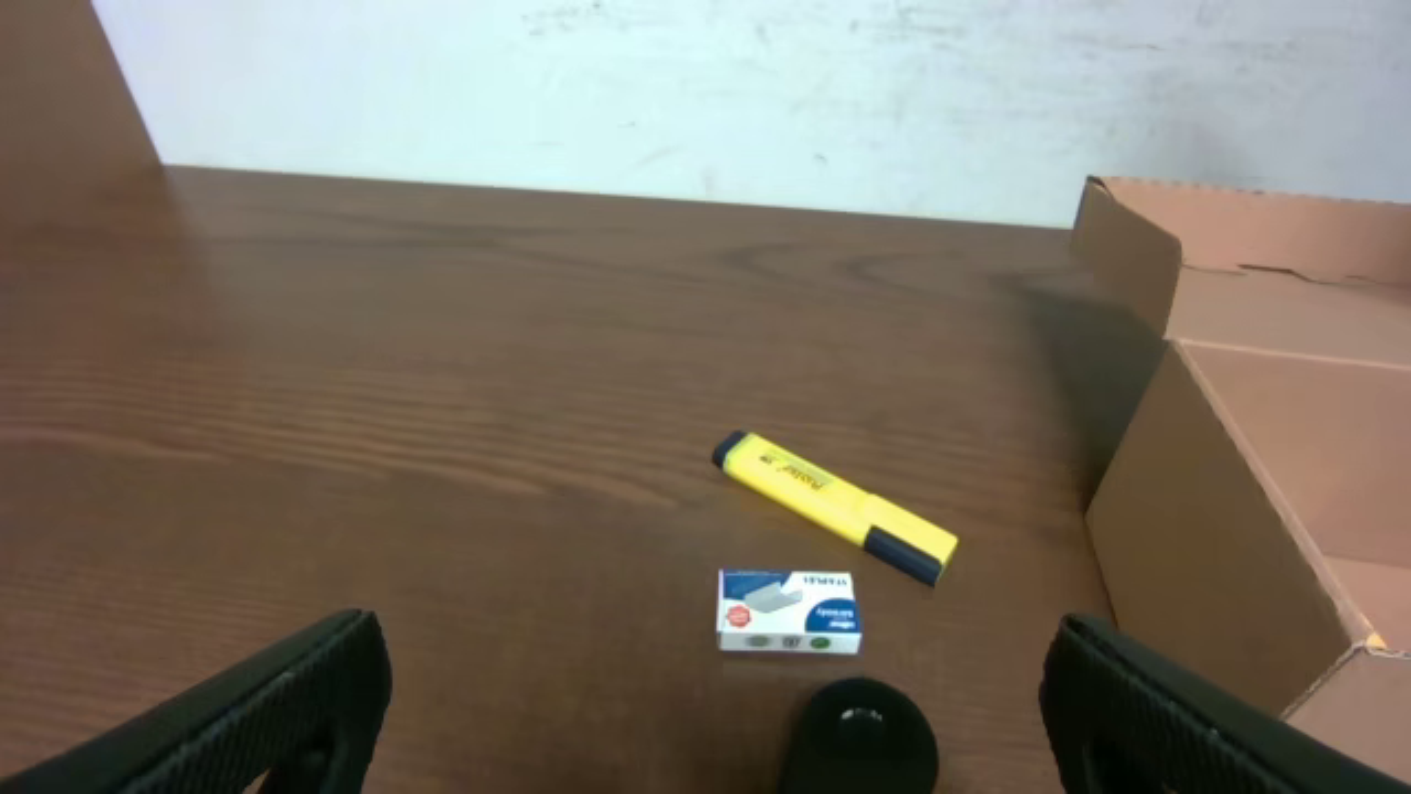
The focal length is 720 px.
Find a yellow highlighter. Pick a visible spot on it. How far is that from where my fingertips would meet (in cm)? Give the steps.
Where the fingertips would meet: pixel (704, 651), depth ≈ 9.5 cm
Yellow highlighter: pixel (894, 532), depth ≈ 30.2 cm
Forward = object depth − fingertip depth = 30.2 − 9.5 = 20.7 cm
Right of the fingertips ≈ 7.8 cm
Down from the fingertips ≈ 2.3 cm
Distance = √(forward² + right² + down²) = √(20.7² + 7.8² + 2.3²) = 22.2 cm
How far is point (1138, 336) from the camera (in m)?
0.462
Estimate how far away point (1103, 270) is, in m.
0.322
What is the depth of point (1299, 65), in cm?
50.5
